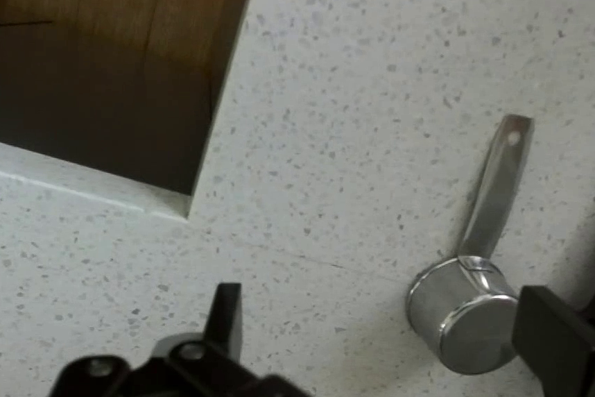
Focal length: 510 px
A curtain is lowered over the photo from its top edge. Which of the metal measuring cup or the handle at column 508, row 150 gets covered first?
The handle
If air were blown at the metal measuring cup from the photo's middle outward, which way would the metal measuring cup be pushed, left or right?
Right
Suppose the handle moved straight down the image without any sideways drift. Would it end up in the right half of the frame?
Yes
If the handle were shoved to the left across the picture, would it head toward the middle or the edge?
The middle
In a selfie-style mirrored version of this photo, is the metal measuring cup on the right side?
No
